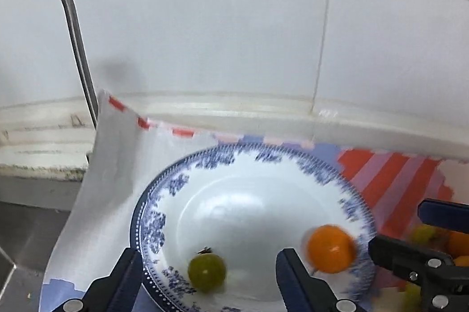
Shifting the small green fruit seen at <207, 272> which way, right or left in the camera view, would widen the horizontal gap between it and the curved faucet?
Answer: Right.
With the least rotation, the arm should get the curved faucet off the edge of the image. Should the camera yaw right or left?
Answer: Right.
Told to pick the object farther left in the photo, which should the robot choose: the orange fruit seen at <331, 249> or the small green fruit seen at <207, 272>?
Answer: The small green fruit.
